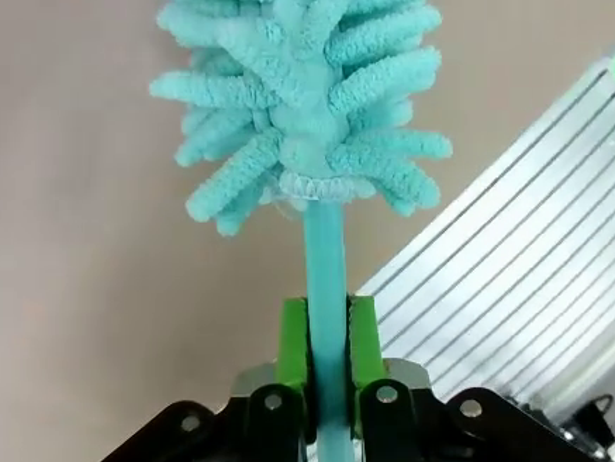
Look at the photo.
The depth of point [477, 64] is 0.28 meters.
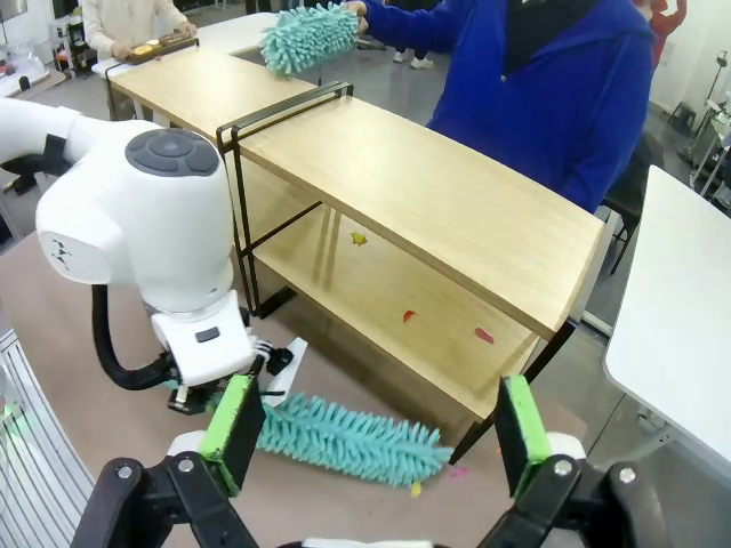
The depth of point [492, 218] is 0.40 meters.
